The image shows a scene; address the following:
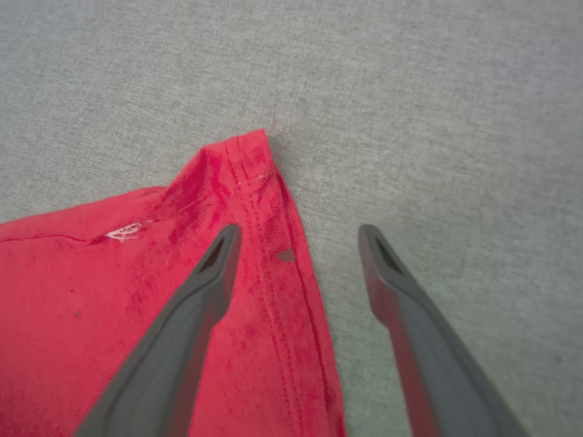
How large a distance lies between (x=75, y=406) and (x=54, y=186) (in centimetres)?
11.3

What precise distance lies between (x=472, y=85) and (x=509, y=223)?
6.8 centimetres

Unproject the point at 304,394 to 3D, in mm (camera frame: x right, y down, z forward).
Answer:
(5, 73, 123)

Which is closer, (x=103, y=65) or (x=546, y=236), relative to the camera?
(x=546, y=236)

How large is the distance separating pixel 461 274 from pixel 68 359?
0.187 meters

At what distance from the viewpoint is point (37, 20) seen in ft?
0.628

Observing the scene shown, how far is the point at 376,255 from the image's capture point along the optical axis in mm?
90

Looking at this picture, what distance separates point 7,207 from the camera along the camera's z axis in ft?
0.537

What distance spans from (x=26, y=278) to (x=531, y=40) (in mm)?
283

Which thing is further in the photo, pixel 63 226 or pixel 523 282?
pixel 63 226

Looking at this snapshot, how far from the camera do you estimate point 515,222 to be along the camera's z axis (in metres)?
0.124

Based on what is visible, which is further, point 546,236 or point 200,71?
point 200,71

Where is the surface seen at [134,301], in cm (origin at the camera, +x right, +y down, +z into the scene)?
(-7.6, 4.0, 14.3)

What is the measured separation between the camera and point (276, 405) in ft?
0.408

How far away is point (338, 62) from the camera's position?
0.495 feet

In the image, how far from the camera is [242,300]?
13.2 centimetres

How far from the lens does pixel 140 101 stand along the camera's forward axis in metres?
0.163

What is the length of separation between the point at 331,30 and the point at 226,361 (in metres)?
0.173

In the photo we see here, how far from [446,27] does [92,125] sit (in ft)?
0.649

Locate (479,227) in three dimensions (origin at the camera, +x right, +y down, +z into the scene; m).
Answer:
(0.081, 0.004, 0.125)

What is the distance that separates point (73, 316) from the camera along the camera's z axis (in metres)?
0.146
